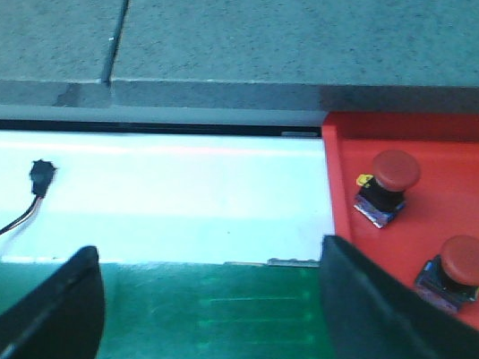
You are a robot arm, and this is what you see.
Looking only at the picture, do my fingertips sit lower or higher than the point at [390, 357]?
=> higher
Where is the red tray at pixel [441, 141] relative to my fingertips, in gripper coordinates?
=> 24.2 centimeters right, 8.0 centimeters down, 34.6 centimeters forward
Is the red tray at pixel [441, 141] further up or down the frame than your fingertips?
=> up
